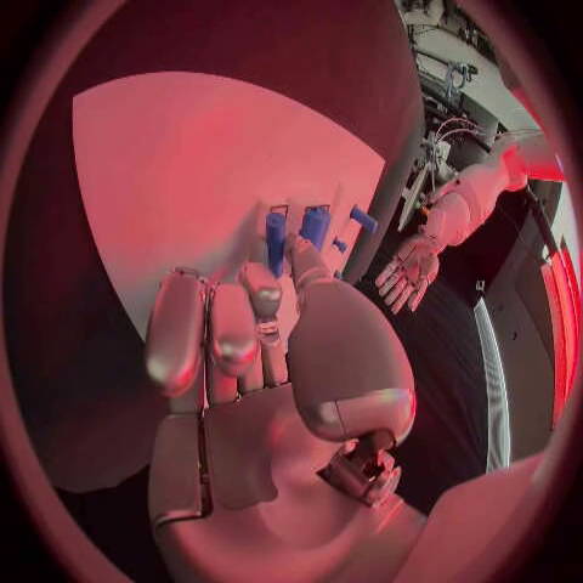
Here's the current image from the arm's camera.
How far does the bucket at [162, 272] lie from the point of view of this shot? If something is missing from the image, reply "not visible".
not visible
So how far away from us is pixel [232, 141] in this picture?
roughly 86 mm
